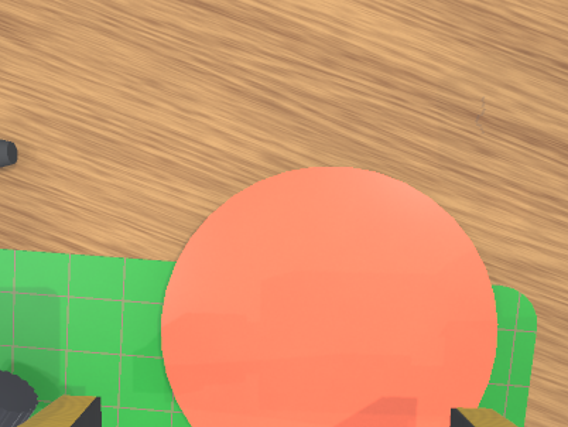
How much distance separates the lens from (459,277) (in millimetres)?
147

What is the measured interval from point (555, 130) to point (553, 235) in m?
0.03

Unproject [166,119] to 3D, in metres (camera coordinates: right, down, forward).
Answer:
(-0.035, -0.027, 0.147)

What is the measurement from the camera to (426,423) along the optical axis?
14.7 cm

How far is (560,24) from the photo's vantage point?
5.98 inches

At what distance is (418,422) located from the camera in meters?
0.15

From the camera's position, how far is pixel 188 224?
0.485 feet

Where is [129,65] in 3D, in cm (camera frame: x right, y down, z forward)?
(-4.5, -4.3, 14.7)

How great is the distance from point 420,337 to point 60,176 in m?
0.12

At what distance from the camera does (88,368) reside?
0.479 ft

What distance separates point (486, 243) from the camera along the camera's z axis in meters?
0.15

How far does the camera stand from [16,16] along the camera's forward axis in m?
0.14
